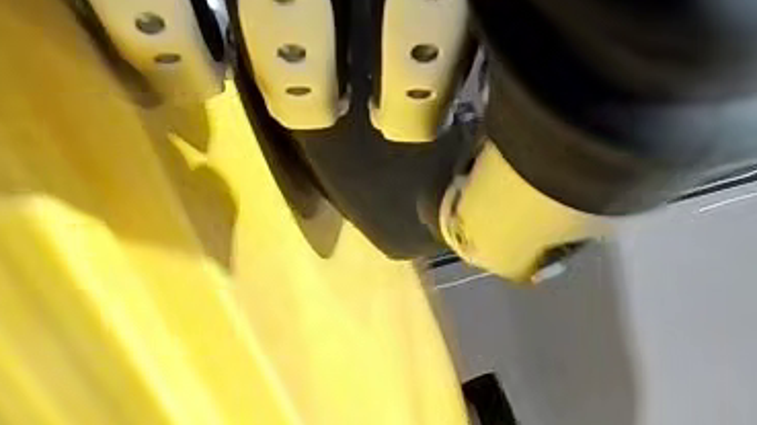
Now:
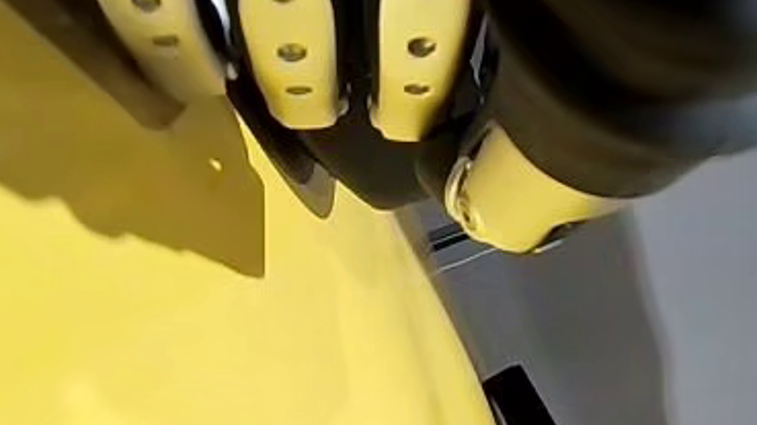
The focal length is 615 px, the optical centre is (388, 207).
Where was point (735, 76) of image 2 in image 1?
on the gripper
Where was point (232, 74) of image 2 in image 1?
on the gripper
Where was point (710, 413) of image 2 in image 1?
out of view
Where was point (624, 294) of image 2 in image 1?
[607, 328]
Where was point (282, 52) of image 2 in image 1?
on the gripper
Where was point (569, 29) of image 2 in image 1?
on the gripper
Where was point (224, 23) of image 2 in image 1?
on the gripper
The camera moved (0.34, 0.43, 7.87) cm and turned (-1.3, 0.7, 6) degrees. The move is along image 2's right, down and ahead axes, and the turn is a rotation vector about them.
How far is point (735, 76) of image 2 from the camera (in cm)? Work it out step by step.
Match in image 1: it moves with the camera, so can't triangulate
Depth by eye: about 6.2 cm
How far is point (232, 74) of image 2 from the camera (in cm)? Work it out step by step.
Match in image 1: it moves with the camera, so can't triangulate
Depth by eye: about 11.0 cm
